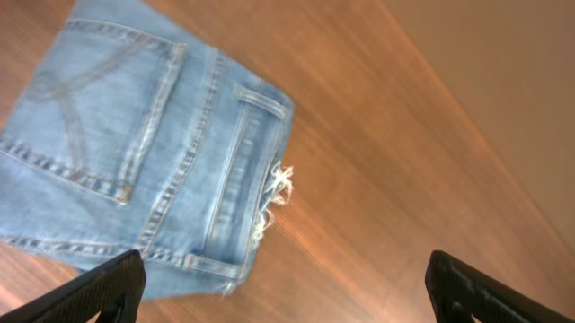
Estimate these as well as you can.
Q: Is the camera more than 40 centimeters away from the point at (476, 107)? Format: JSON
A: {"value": true}
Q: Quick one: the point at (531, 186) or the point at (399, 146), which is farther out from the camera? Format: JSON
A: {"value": "point at (531, 186)"}
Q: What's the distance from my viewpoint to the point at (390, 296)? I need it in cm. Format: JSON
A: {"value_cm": 40}
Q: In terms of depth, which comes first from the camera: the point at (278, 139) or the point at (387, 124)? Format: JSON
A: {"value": "point at (278, 139)"}
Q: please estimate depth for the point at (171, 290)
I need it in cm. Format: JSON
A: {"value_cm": 26}
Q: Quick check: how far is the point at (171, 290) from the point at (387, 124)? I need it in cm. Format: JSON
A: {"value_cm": 35}
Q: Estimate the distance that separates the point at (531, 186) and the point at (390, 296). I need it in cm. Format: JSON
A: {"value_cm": 38}
